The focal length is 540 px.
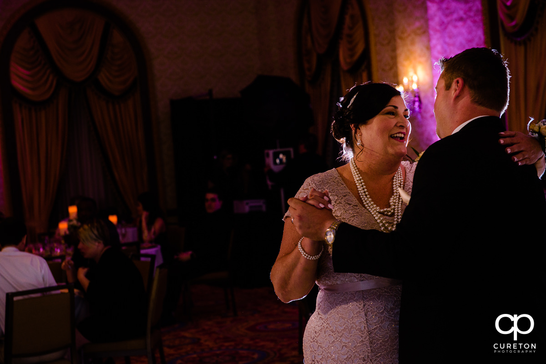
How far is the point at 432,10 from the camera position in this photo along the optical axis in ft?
19.5

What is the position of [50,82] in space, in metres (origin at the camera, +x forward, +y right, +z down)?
(8.64, -3.56, -1.59)

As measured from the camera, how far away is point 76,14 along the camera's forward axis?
28.5 ft

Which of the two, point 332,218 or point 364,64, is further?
point 364,64

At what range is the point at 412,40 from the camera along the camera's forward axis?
6.12 metres

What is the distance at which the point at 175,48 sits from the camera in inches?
356

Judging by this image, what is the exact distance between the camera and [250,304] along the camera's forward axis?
6.33m

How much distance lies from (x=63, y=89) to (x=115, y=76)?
87 centimetres

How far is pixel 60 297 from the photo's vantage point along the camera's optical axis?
10.4 ft

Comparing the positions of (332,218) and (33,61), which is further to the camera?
(33,61)

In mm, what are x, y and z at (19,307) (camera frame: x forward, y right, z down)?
(3078, -1449, 718)

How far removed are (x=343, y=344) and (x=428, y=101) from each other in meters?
4.81

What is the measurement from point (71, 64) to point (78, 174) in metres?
1.80

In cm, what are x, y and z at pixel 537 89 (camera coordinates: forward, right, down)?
(479, 235, -83)

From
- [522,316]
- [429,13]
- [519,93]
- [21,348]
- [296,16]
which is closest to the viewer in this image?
[522,316]

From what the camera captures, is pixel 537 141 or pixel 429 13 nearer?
pixel 537 141

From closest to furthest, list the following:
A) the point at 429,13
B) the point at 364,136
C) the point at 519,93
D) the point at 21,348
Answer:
the point at 364,136 → the point at 21,348 → the point at 519,93 → the point at 429,13

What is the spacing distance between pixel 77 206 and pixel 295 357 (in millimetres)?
3441

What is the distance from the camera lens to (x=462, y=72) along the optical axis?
1425mm

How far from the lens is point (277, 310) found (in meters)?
5.91

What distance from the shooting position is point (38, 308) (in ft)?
10.2

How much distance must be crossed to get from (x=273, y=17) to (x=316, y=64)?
1696 millimetres

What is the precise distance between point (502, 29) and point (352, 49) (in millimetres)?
2108
